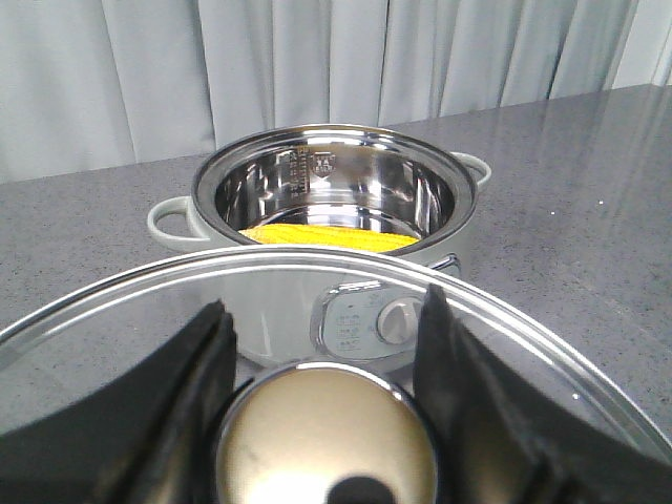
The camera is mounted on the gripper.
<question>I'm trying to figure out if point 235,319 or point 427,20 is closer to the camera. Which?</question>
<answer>point 235,319</answer>
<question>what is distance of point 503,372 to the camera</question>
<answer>about 90 mm</answer>
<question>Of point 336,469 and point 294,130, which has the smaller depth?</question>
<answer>point 336,469</answer>
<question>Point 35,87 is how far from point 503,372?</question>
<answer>about 715 mm</answer>
